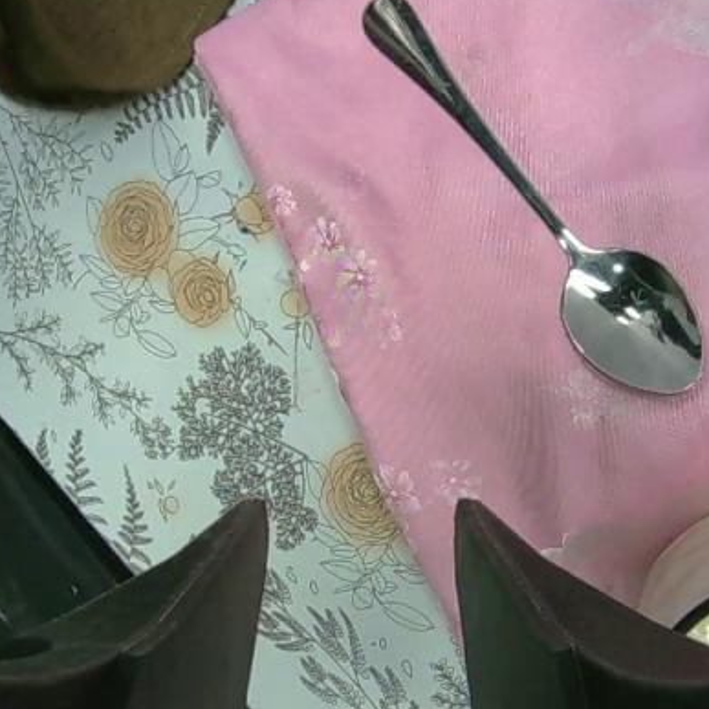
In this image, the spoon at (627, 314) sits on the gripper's right.
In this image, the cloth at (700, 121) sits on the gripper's right.
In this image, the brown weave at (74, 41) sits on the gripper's left.
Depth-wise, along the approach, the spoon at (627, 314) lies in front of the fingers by 0.086m.
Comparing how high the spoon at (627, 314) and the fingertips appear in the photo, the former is higher.
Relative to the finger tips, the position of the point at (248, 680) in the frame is lower.
